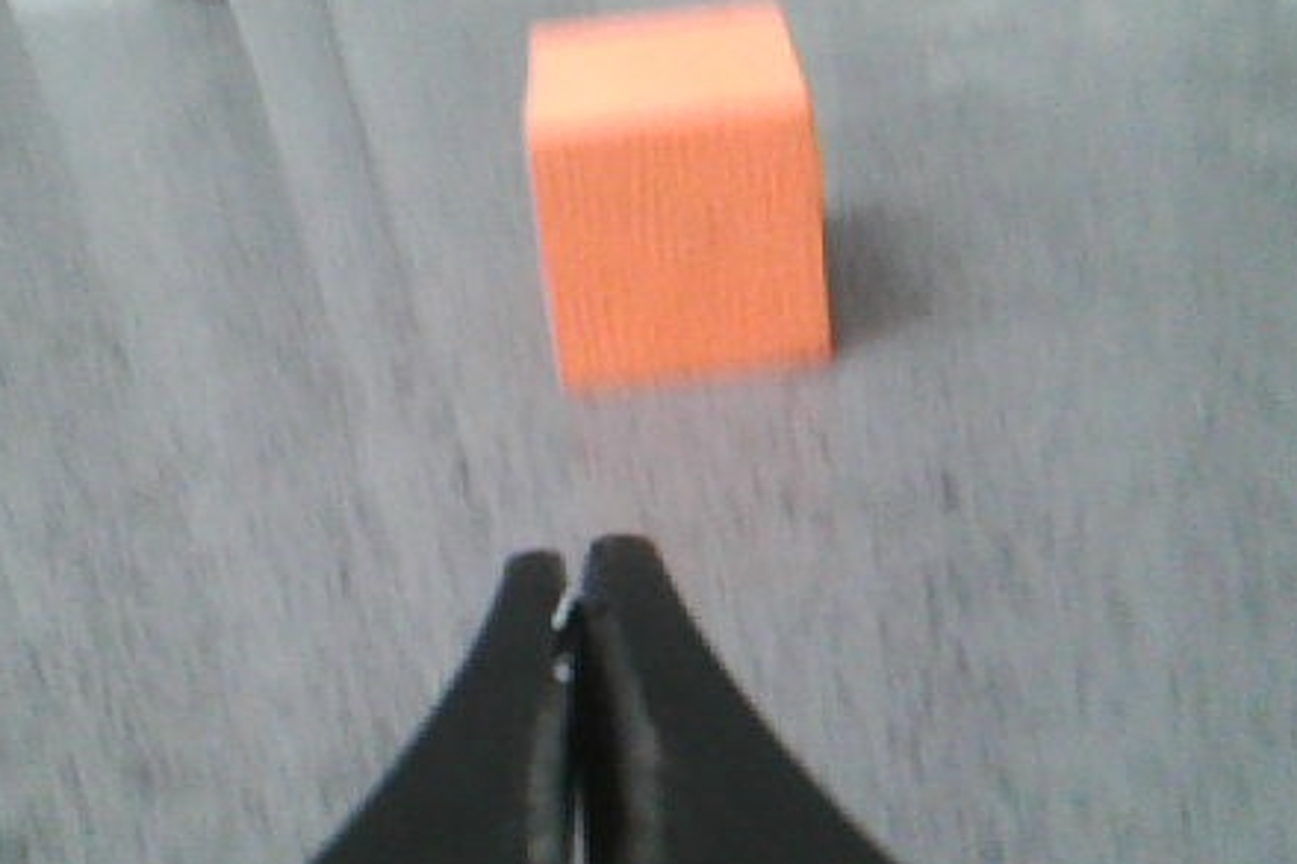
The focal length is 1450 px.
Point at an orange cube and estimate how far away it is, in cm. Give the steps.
Position in the image: (679, 187)
Edge pixels: (538, 210), (821, 175)
Size in pixels = sqrt((821 - 538)**2 + (210 - 175)**2) = 285 px
Actual size ~ 5.8 cm
Depth = focal length * actual size / size in pixels = 1450 * 5.8 / 285 = 29.5 cm
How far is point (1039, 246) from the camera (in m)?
0.352
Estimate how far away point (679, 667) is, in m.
0.091
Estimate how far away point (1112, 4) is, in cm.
50.1
